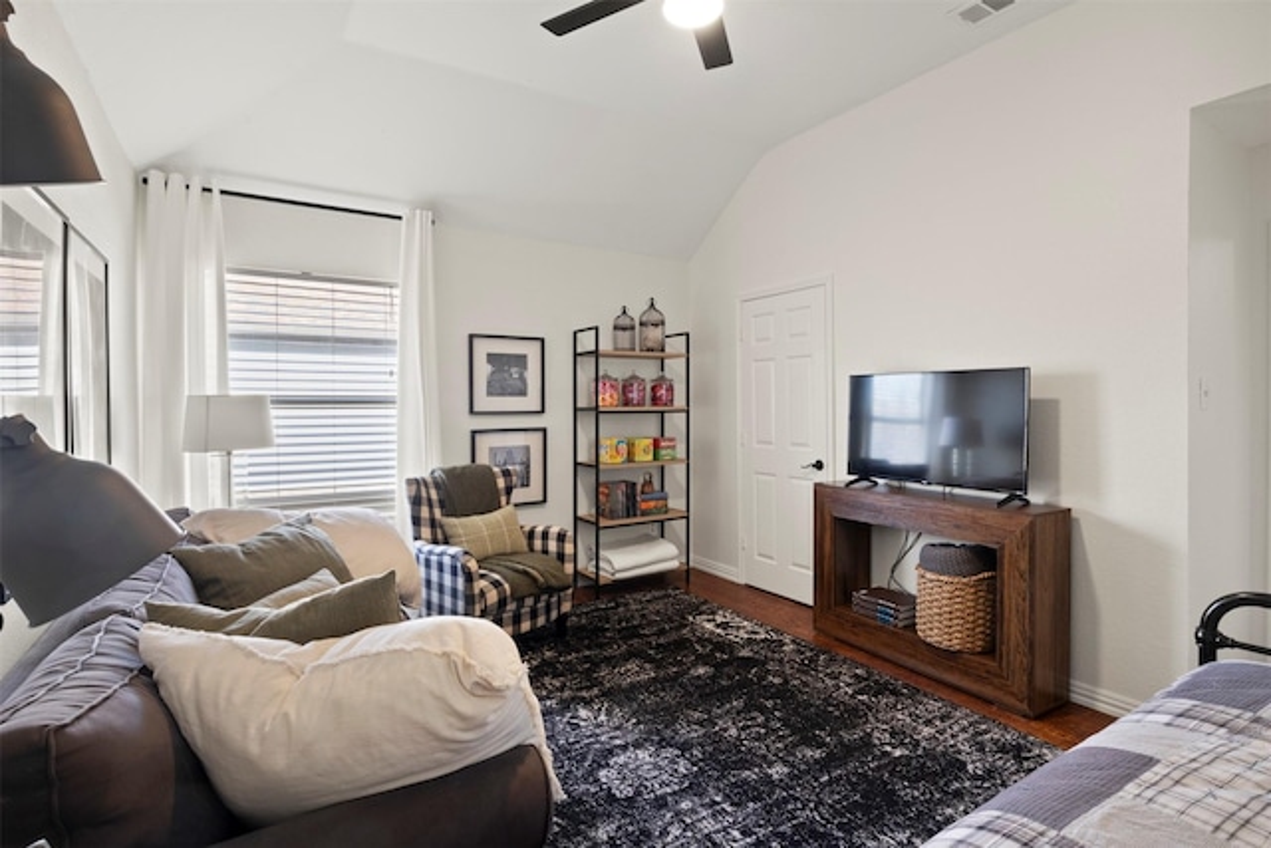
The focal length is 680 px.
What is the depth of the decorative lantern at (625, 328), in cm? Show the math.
Edges: (624, 306), (623, 351)
Real span ≈ 32.8 cm
Span in the image = √((624 − 623)² + (351 − 306)²) = 45 px
Distance = focal length × real span ÷ span in the image = 680 × 32.8 ÷ 45 = 495.6 cm
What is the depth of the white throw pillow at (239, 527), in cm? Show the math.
Edges: (181, 521), (283, 521)
Real span ≈ 37.5 cm
Span in the image = 283 − 181 = 102 px
Distance = focal length × real span ÷ span in the image = 680 × 37.5 ÷ 102 = 250.0 cm
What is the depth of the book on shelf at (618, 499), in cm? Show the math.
Edges: (598, 501), (638, 501)
Real span ≈ 28.4 cm
Span in the image = 638 − 598 = 40 px
Distance = focal length × real span ÷ span in the image = 680 × 28.4 ÷ 40 = 482.8 cm
